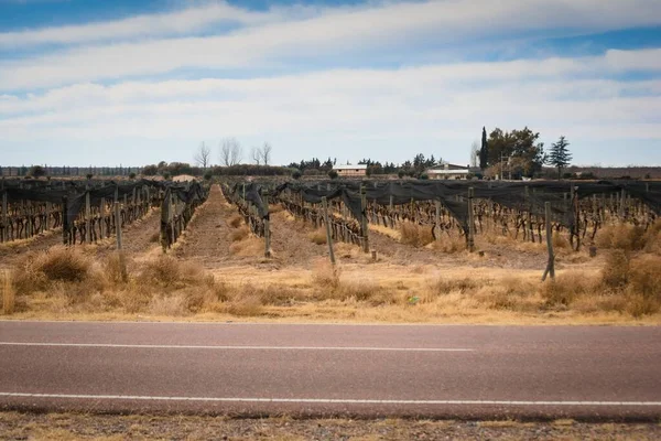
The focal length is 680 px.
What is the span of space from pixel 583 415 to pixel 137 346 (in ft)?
19.2

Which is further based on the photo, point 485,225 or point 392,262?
point 485,225

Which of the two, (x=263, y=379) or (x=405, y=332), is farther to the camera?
(x=405, y=332)

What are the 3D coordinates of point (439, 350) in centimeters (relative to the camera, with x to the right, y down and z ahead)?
(145, 173, 904)

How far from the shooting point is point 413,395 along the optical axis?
281 inches

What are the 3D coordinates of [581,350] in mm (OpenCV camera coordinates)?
(3336, 1723, 9000)

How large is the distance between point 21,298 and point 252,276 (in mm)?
6064

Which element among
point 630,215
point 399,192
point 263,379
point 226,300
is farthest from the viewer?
point 630,215

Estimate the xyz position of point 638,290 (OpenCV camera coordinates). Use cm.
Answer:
(589, 134, 1293)

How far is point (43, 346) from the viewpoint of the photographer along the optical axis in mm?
9367

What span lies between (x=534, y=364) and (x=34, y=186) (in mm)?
64324

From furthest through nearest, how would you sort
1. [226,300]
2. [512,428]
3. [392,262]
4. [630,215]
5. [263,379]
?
[630,215] → [392,262] → [226,300] → [263,379] → [512,428]

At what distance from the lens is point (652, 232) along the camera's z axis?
85.9ft

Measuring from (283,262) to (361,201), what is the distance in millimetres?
3937

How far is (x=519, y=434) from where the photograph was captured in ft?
20.2

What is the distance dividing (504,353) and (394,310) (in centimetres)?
394

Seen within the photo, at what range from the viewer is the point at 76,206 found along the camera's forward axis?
2428 centimetres

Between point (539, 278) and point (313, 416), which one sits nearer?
point (313, 416)

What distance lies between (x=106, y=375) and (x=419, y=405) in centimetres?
370

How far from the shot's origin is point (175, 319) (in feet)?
38.8

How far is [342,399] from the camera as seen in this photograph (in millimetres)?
7004

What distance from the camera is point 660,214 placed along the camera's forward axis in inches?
1051

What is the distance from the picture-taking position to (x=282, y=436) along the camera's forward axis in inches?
242
